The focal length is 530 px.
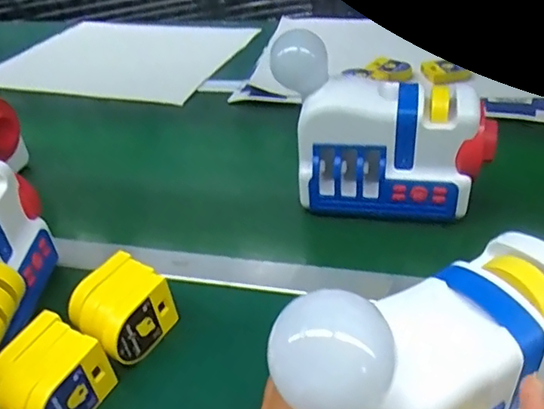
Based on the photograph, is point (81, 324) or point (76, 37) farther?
point (76, 37)

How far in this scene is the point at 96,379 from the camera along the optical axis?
0.432 metres

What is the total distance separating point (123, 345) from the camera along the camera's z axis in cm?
44.3

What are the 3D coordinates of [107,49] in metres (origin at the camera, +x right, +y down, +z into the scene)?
(-0.385, -0.362, 1.234)

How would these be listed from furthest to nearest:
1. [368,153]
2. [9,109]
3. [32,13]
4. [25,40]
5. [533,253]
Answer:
[32,13]
[25,40]
[9,109]
[368,153]
[533,253]

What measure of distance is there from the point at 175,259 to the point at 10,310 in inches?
6.71

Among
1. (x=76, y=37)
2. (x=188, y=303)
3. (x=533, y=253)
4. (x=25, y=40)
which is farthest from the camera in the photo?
(x=25, y=40)

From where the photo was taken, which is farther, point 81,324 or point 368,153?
point 368,153

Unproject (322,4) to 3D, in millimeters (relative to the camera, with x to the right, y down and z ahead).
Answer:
(125, -496, 1314)

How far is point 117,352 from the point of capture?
0.439 m

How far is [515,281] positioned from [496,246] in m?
0.044

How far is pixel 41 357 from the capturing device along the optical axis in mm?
418

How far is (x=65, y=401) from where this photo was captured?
408 millimetres

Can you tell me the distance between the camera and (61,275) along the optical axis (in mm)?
605

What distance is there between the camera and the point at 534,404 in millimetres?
255

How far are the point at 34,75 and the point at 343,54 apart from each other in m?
0.713

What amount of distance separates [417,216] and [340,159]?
0.359ft

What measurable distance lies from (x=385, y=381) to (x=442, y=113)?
35.5 cm

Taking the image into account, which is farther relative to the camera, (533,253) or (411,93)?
(411,93)

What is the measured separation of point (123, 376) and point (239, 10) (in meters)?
1.079

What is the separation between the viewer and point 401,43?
130.5 centimetres

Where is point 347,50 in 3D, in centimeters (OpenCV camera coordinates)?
(18.6, -37.8, 129.6)

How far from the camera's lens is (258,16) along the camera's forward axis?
132.6 cm
